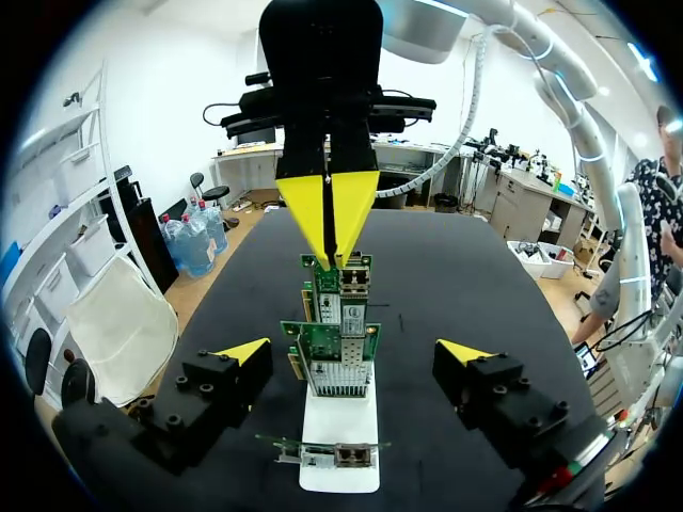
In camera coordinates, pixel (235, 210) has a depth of 8 feet.
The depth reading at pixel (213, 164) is 7 feet.
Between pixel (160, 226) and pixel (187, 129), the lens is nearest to pixel (160, 226).
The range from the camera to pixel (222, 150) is 8 feet.
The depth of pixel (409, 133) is 8 feet.
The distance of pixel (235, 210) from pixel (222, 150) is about 3 feet.
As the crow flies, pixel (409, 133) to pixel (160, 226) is 9 feet.
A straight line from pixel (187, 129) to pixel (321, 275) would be 9 feet long.
